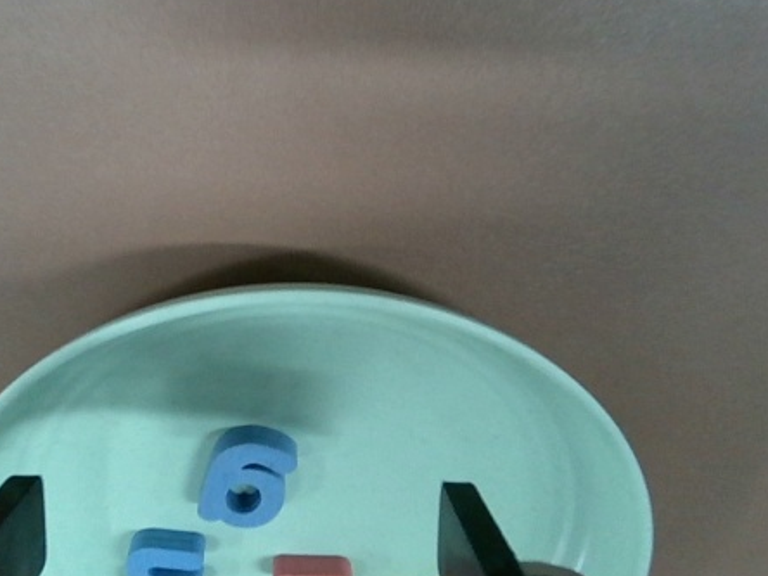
Input: Side offset from my fingertips to the plate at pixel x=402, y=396? Answer in a sentence.
Output: Seen from the wrist camera, the plate is offset from the fingertips by 0.04 meters to the right.
Input: If the end effector travels 0.01 meters straight along where it's pointed, does it stop short of the plate? Return a boolean.
Output: true
